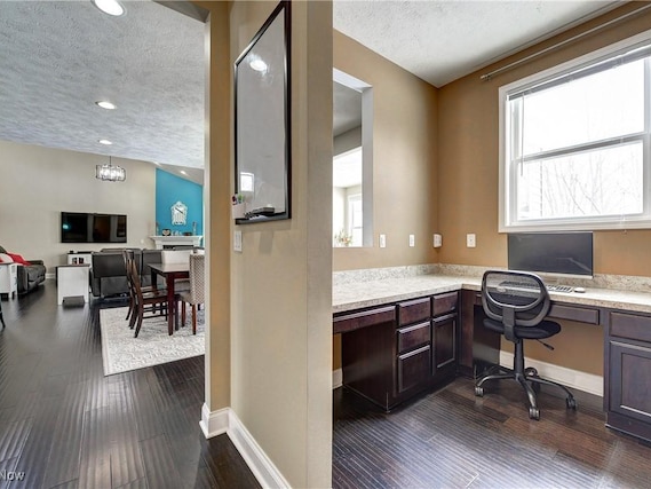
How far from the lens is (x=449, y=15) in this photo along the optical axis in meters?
2.23

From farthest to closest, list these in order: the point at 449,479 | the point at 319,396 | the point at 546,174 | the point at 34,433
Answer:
the point at 546,174
the point at 34,433
the point at 449,479
the point at 319,396

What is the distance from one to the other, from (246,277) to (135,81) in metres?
3.00

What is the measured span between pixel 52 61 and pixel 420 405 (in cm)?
440

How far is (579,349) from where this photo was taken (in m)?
2.34

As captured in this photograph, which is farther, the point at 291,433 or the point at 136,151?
the point at 136,151

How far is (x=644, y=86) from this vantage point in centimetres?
211

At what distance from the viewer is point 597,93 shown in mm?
2336

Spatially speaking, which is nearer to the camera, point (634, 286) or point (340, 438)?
point (340, 438)

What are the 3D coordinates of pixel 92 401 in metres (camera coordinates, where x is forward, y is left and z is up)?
(2.15, 1.66, -1.11)

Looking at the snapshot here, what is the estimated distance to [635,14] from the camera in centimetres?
208

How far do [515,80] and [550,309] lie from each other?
2018 millimetres

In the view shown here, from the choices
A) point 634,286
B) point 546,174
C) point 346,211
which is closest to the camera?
point 634,286

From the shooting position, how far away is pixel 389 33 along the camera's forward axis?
2.42 m

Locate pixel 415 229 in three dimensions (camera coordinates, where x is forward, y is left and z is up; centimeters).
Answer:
(307, -92, 15)

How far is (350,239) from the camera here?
3.44m

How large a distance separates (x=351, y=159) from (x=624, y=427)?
4.41 meters

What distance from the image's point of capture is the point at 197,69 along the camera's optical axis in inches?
120

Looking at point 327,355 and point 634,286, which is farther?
point 634,286

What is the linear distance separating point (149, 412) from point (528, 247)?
10.2ft

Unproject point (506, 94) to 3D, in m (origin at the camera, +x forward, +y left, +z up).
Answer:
(2.75, -1.65, 1.36)

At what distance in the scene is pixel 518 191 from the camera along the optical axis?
9.02 ft

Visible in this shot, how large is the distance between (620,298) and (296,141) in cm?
219
